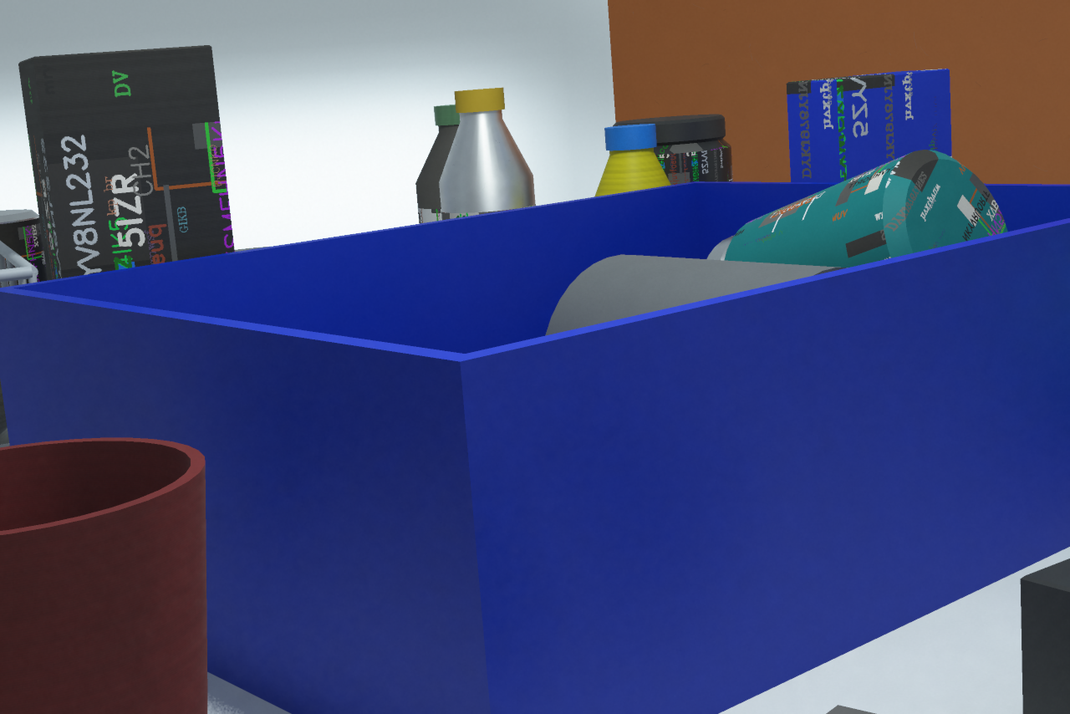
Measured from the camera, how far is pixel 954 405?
513 millimetres

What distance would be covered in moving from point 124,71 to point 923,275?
13.70 inches

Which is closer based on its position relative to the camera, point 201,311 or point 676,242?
point 201,311

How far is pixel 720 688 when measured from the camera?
1.473ft

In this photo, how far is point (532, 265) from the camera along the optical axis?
0.772 metres

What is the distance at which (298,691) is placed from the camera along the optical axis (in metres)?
0.467

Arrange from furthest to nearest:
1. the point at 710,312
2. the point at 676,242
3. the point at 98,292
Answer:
the point at 676,242, the point at 98,292, the point at 710,312

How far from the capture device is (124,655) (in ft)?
0.978

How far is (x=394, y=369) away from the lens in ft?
1.302

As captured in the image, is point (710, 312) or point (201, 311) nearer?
point (710, 312)

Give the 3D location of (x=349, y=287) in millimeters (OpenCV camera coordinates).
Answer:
(-85, -32, 702)

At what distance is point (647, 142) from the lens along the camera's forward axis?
89.4 cm

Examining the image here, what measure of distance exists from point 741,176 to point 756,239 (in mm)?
995

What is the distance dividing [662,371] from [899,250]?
0.666 feet

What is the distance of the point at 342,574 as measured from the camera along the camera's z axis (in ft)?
1.428

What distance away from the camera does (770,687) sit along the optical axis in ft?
1.522

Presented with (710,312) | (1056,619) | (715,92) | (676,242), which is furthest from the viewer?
(715,92)

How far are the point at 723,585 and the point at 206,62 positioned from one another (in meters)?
0.350

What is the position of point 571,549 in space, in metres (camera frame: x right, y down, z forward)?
(0.010, 0.051, 0.405)

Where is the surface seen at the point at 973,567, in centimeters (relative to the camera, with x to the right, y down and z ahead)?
(15.1, 7.2, 53.0)

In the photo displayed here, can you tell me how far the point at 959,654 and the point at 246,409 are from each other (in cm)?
23.2

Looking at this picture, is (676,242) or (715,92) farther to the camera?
(715,92)

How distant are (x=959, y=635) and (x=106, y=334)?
300 mm
